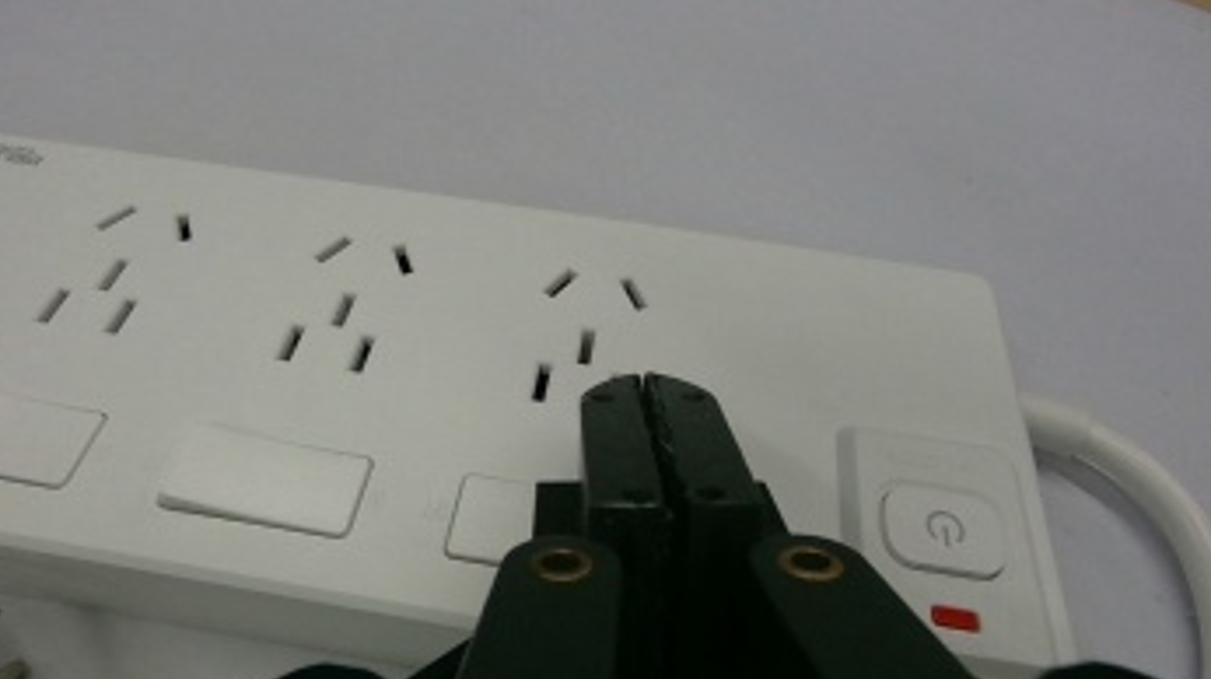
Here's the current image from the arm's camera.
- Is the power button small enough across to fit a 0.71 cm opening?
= no
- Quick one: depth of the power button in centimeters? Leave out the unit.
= 11.4
